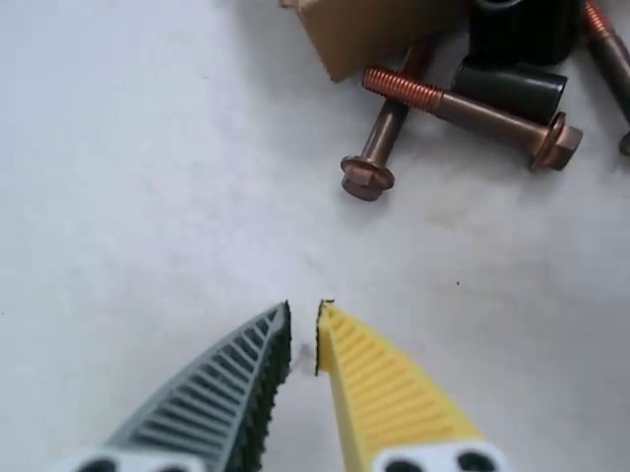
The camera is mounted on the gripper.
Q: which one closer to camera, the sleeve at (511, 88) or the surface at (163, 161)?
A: The sleeve at (511, 88) is nearer.
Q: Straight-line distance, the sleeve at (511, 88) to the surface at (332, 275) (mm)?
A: It comes to 88mm.
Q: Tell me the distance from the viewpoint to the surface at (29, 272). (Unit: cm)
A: I'd estimate 21.3cm.
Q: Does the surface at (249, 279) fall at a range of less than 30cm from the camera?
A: yes
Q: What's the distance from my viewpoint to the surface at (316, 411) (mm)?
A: Somewhere near 153mm.
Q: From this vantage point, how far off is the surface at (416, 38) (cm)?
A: Somewhere near 17.2cm.
